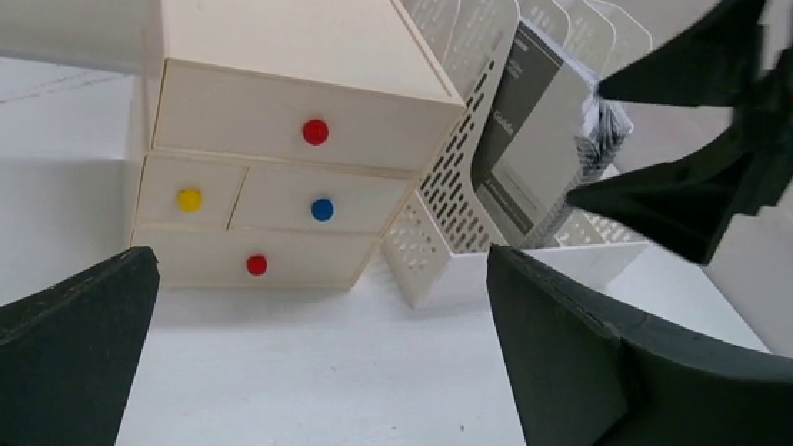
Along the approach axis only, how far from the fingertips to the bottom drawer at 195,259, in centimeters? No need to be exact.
18 cm from the fingertips.
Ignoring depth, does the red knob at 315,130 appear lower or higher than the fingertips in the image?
The red knob at 315,130 is higher in the image.
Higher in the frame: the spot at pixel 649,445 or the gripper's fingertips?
In the frame, the gripper's fingertips appear higher than the spot at pixel 649,445.
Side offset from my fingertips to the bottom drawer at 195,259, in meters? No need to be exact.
Approximately 0.12 m left.
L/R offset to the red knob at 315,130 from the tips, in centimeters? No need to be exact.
Something like 1 cm left.
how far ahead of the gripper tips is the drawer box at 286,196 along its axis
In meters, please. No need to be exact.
Roughly 0.21 m ahead of the tips.
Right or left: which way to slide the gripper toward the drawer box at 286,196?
I'd say left.
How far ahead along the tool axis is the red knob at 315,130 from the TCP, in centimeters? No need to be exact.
Roughly 21 cm.
